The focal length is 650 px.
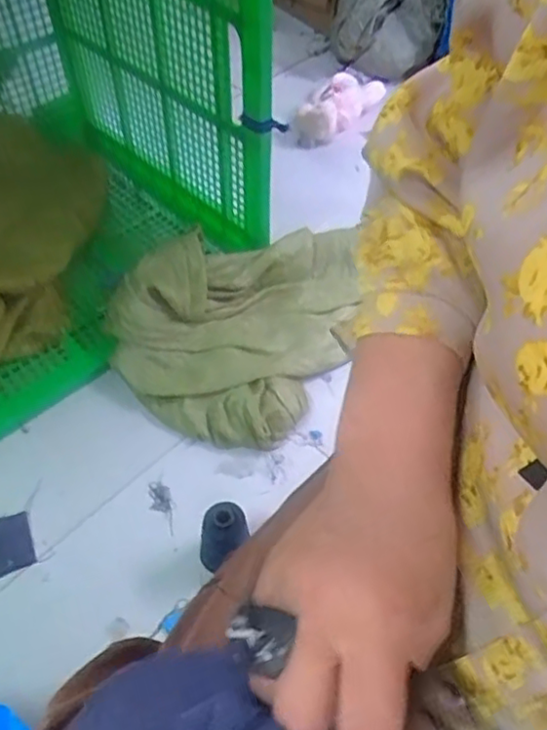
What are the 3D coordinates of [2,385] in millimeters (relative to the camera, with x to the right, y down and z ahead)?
(-422, 33, 1016)

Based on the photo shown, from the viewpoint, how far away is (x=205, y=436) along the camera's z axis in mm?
965

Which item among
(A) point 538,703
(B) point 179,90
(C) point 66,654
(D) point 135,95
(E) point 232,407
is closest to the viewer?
(A) point 538,703

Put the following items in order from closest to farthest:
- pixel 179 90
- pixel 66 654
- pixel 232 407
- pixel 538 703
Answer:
pixel 538 703
pixel 66 654
pixel 232 407
pixel 179 90

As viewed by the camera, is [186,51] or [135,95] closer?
[186,51]

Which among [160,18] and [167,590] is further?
[160,18]

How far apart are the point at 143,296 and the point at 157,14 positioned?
17.15 inches

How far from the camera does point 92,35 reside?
116.9 centimetres

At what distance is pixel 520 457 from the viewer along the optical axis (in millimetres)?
278

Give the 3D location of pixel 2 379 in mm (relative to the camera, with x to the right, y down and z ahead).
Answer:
(-421, 22, 1014)

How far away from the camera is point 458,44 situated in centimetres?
26.9

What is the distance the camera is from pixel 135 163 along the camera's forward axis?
134.6 cm

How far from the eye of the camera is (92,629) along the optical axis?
2.657 feet

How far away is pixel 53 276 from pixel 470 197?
0.889m

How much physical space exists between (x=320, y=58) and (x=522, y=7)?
64.42 inches

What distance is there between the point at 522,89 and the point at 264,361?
0.796 metres

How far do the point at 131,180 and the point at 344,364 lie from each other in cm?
60.9

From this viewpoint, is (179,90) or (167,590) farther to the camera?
(179,90)

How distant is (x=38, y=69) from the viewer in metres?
1.358

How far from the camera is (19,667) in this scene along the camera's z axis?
0.785m

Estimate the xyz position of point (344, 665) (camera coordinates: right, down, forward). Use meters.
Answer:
(0.025, 0.107, 0.234)

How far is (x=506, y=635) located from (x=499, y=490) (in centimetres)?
6.6

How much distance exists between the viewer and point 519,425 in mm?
252
